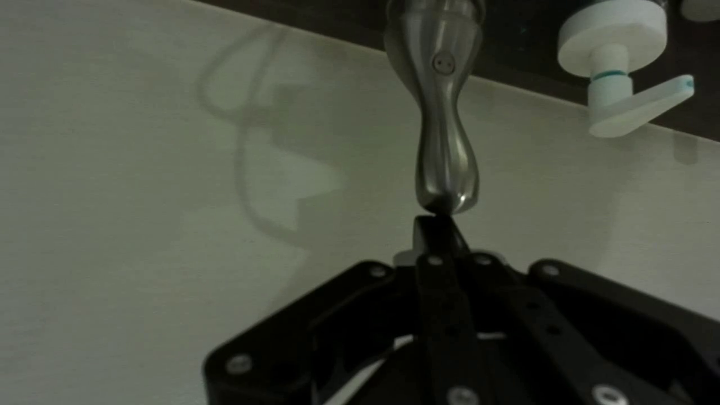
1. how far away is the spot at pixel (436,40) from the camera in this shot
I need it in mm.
183 millimeters, roughly.
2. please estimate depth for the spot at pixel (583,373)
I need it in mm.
73 millimeters from the camera.
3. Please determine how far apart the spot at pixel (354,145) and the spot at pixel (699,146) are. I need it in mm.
It's about 309 millimeters.
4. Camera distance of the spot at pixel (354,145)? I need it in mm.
Maybe 299 millimeters.
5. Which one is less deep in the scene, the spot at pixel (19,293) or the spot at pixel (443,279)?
The spot at pixel (443,279) is closer to the camera.
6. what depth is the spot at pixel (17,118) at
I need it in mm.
Estimated at 258 millimeters.
